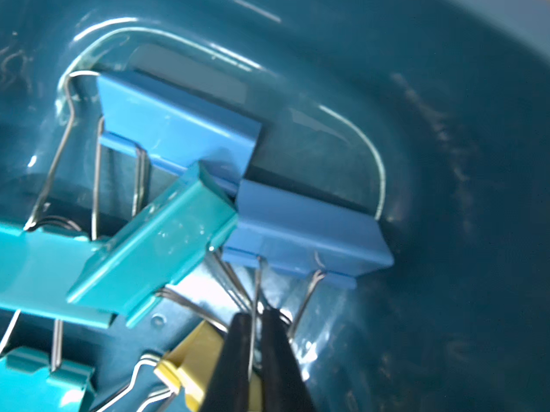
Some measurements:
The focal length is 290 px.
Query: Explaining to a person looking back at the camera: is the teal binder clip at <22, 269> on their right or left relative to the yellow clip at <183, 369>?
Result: right
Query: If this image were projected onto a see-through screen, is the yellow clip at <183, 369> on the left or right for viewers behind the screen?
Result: right
